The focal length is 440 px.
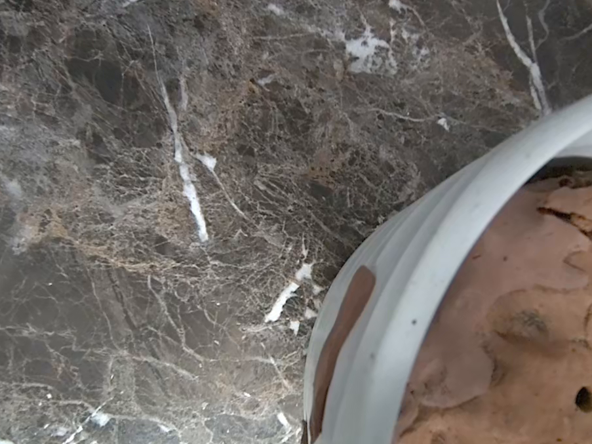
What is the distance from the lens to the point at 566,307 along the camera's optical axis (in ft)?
0.36

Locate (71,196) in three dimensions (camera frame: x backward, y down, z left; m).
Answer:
(-0.251, -0.011, 0.114)

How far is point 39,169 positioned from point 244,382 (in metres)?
0.15

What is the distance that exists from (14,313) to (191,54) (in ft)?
0.52

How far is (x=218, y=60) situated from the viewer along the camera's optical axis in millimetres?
264

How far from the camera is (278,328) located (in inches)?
9.79

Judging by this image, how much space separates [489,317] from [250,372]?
16.1 centimetres

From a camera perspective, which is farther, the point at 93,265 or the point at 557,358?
the point at 93,265

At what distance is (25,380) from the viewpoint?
0.784 ft

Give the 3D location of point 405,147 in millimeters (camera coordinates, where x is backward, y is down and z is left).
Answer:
(-265, -42, -68)

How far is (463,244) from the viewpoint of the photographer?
0.08 meters

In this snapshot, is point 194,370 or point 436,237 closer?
point 436,237

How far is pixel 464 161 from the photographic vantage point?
266 mm

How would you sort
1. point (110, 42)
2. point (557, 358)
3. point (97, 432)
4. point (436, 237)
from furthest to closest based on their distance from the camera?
point (110, 42), point (97, 432), point (557, 358), point (436, 237)

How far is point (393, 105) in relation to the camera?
0.27 metres

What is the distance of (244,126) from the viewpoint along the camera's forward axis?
0.856 ft

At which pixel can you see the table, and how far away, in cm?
(10, 211), 24.9 cm

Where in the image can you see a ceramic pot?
(424,250)

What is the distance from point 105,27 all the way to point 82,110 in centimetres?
4.5
